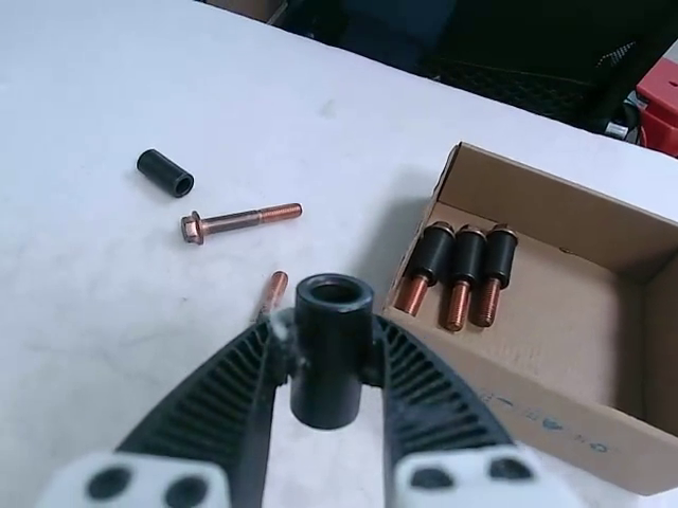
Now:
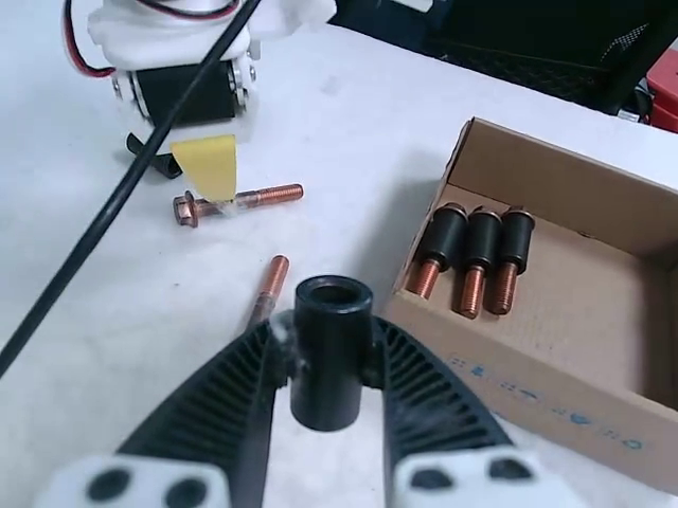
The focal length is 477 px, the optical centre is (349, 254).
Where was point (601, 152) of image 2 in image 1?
[583, 171]
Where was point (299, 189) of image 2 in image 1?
[298, 208]
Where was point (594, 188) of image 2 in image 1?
[573, 209]
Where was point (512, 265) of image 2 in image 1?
[495, 280]
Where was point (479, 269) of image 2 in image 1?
[464, 284]
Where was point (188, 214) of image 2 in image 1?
[194, 232]
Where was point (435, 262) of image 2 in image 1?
[424, 278]
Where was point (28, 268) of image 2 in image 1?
[46, 283]
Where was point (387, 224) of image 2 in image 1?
[380, 241]
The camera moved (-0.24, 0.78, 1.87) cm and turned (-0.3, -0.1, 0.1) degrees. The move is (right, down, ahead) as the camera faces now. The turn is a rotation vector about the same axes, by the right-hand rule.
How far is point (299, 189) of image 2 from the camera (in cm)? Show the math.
Match in image 1: (298, 208)
Lens distortion: small
Corrected for the turn = (298, 208) rotated by (0.3, 0.1, -0.1) degrees = (299, 206)
Disparity in y = 206 - 189 = 17 px
Pixels from centre = 206 - 254 = -48 px
Depth = (focal length * move down - pixels from centre * move ahead) / disparity = (477 * 0.78 - (-48) * 1.87) / 17 = (372.06 - (-89.76)) / 17 = 461.82 / 17 = 27.2 cm
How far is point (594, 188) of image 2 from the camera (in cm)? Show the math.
Match in image 1: (573, 209)
Lens distortion: small
Corrected for the turn = (573, 209) rotated by (0.3, 0.1, -0.1) degrees = (574, 206)
Disparity in x = 574 - 594 = -20 px
Pixels from centre = 574 - 349 = 225 px
Depth = (focal length * move right - pixels from centre * move ahead) / disparity = (477 * (-0.24) - 225 * 1.87) / (-20) = (-114.48 - 420.75) / (-20) = -535.23 / (-20) = 26.8 cm
